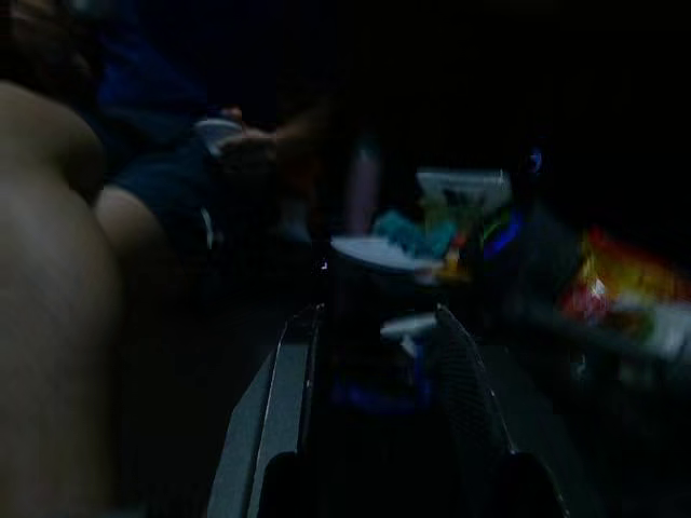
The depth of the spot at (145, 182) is 56 centimeters.
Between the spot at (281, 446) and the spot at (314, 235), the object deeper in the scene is the spot at (314, 235).
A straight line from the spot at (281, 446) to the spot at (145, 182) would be 56 centimeters long.
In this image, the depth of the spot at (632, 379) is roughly 39 centimeters.
